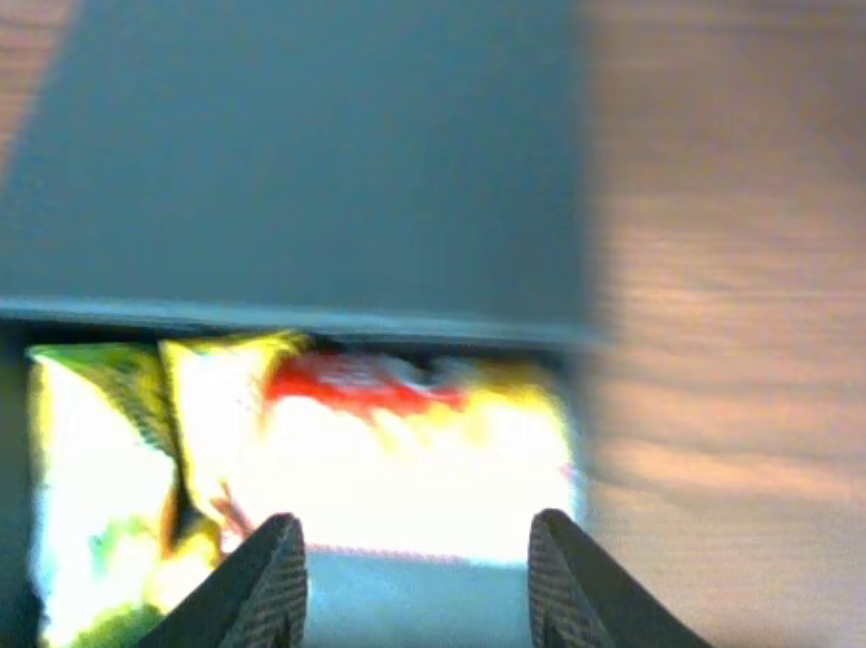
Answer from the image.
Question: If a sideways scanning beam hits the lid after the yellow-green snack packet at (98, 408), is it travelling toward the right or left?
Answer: right

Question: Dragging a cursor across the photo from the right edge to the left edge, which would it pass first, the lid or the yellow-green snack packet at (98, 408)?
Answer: the lid

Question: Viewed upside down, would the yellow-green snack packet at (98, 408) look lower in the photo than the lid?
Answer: no

